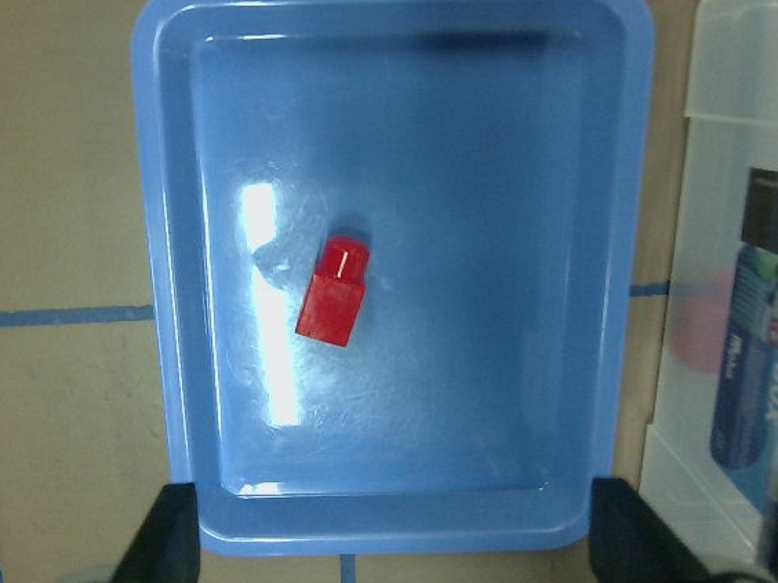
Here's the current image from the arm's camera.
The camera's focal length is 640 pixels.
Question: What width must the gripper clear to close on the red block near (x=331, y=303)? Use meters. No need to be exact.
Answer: Somewhere near 0.03 m.

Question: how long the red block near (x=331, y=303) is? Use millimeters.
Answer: Maybe 59 mm.

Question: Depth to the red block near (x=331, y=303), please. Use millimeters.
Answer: I'd estimate 348 mm.

